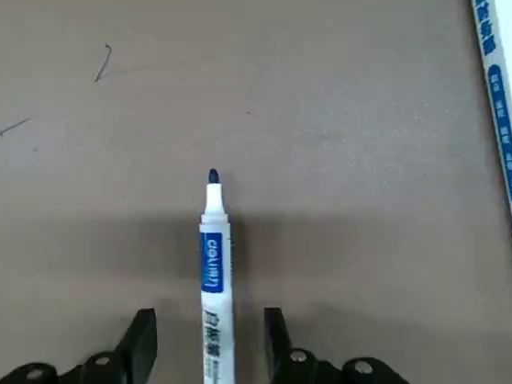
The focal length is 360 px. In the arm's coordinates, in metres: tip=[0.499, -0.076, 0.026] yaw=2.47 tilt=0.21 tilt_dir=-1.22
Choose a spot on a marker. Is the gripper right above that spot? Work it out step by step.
Marker: at (216, 277)
Spot straight below the gripper: (212, 321)
Gap right in the image ≈ 0.002 m
Gap up in the image ≈ 0.021 m
Image right, in the arm's axes = (cos(yaw), sin(yaw)) = (cos(2.47), sin(2.47)) = (-0.783, 0.622)
Image up, in the arm's axes = (-sin(yaw), cos(yaw)) = (-0.622, -0.783)
Move = gap right * image right + gap up * image up = 0.002 * (-0.783, 0.622) + 0.021 * (-0.622, -0.783) = (-0.015, -0.015) m
Target = tip + move = (0.499, -0.076) + (-0.015, -0.015) = (0.484, -0.091) m
Length of the move = sqrt((-0.015)^2 + (-0.015)^2) = 0.021 m
Lined up (within 0.02 m)? 0.021 >= 0.02, so no
